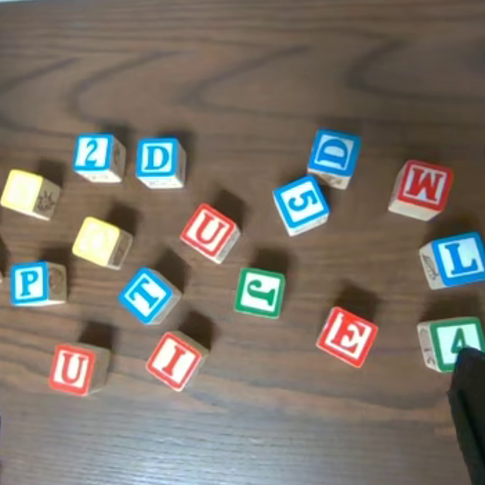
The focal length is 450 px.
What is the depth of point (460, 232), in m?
0.31
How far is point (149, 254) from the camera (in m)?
0.35
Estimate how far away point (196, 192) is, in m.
0.36
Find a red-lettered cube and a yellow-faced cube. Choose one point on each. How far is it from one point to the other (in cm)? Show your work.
Red-lettered cube: at (348, 332), depth ~ 28.8 cm
Yellow-faced cube: at (104, 242), depth ~ 33.1 cm
Offset in the image plane ~ 17.7 cm
Depth offset = 33.1 - 28.8 = 4.3 cm
Total distance = sqrt(offset in the image plane**2 + depth offset**2) = sqrt(17.7**2 + 4.3**2) = 18.2 cm
